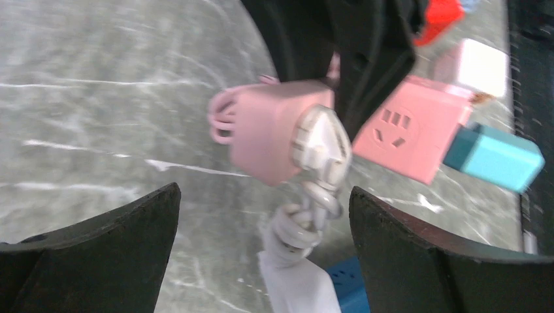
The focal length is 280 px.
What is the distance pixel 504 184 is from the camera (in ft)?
0.552

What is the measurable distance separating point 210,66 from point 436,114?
0.767ft

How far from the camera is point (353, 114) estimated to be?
158 millimetres

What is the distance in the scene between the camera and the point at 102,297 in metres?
0.083

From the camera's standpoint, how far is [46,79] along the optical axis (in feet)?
0.911

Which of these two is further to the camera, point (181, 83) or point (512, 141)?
point (181, 83)

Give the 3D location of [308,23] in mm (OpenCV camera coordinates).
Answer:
(18, -75, 156)

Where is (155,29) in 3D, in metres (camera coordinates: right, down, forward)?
(-0.134, -0.144, 0.310)

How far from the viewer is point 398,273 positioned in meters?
0.088

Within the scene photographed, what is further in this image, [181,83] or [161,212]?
[181,83]

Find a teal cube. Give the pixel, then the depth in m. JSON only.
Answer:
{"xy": [497, 157], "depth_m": 0.165}

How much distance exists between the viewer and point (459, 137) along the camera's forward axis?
0.173 m

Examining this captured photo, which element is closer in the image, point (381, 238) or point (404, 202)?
point (381, 238)

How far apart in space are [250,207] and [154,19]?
235 millimetres

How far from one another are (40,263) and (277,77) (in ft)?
0.463

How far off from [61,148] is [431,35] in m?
0.428

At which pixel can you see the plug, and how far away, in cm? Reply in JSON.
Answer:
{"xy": [321, 147], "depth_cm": 13.3}

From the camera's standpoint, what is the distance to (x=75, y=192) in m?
0.261

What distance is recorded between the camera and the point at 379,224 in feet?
0.343
